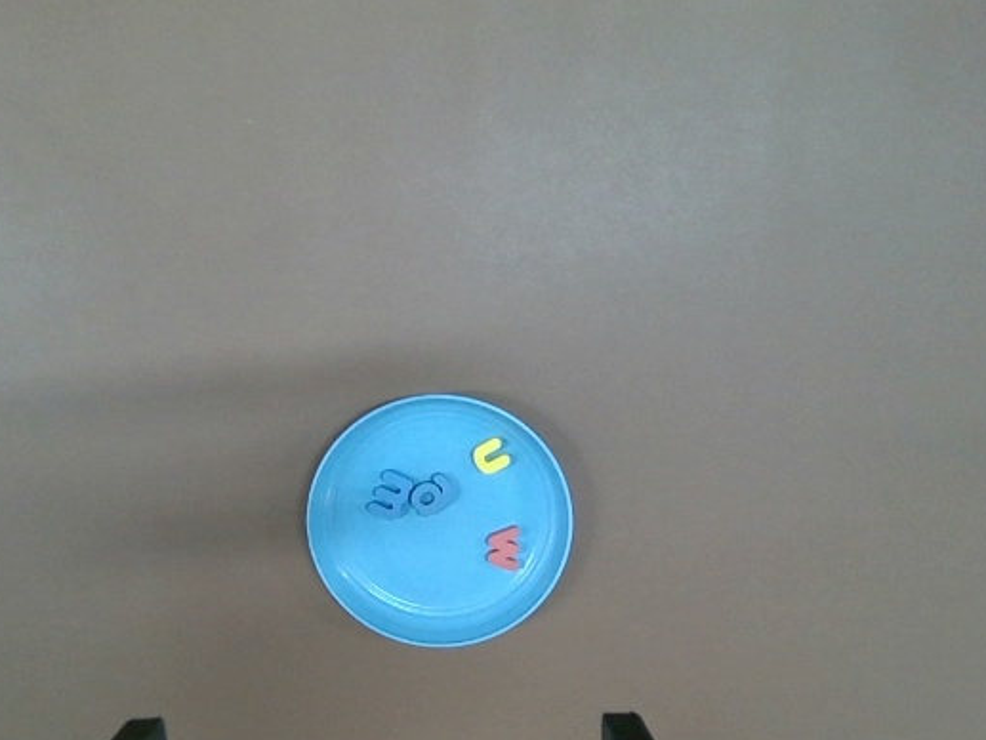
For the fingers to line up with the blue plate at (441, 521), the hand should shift 2.0 cm right.
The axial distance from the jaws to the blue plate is 40.6 cm.
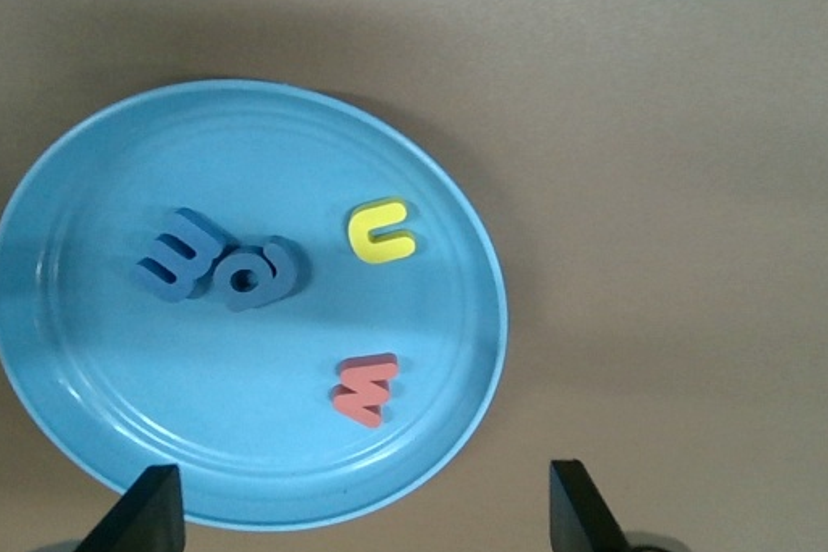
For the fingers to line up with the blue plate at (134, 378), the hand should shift 10.7 cm left.
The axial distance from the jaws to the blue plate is 10.7 cm.
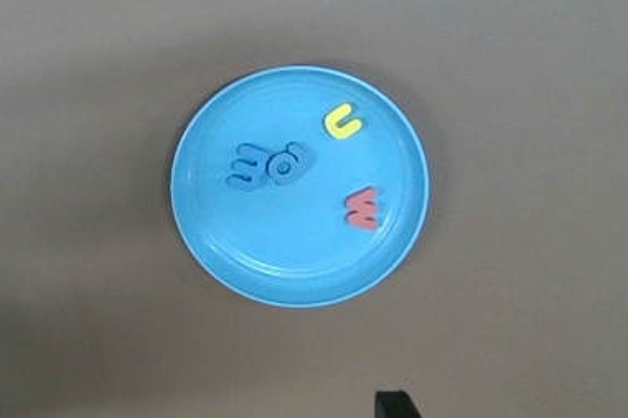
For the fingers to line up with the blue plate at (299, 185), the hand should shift 6.9 cm right.
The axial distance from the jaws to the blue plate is 35.2 cm.
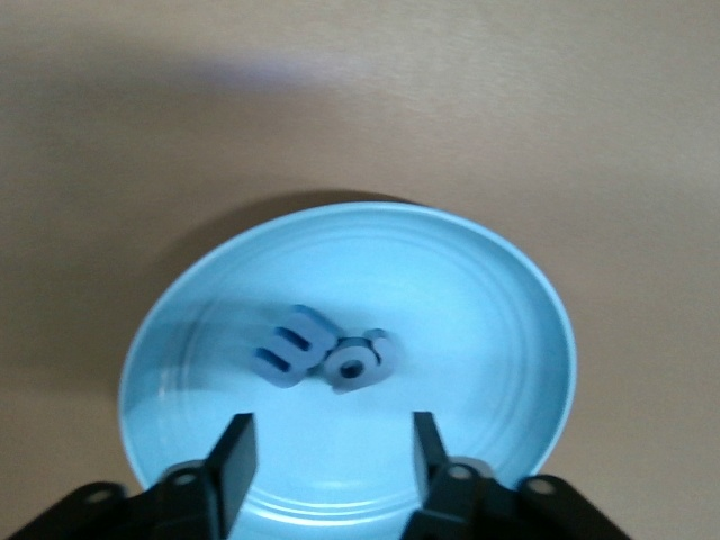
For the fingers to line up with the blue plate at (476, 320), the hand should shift 6.4 cm right.
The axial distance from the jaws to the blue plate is 4.2 cm.
